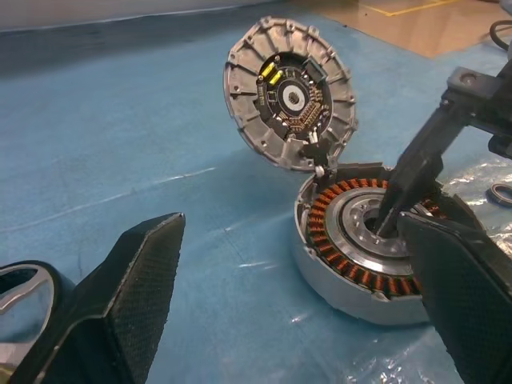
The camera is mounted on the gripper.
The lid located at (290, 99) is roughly 0.086 m across.
